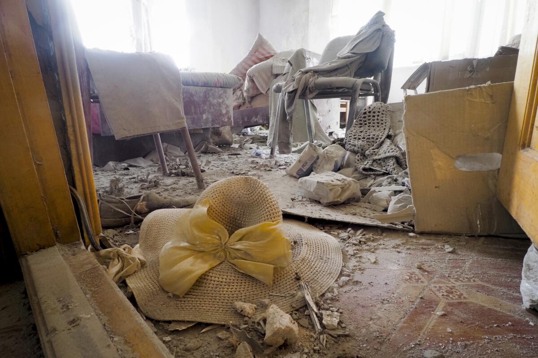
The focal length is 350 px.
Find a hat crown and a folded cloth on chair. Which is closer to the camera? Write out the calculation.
Hat crown: at (240, 202), depth ≈ 76.4 cm
Folded cloth on chair: at (337, 65), depth ≈ 169.8 cm
Comparison: 76.4 < 169.8
Answer: hat crown
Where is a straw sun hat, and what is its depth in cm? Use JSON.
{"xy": [223, 276], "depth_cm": 68.8}
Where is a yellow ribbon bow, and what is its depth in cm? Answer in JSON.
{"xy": [220, 247], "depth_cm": 71.3}
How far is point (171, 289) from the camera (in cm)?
67.1
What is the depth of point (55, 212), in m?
0.648
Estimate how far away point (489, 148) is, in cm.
81.2
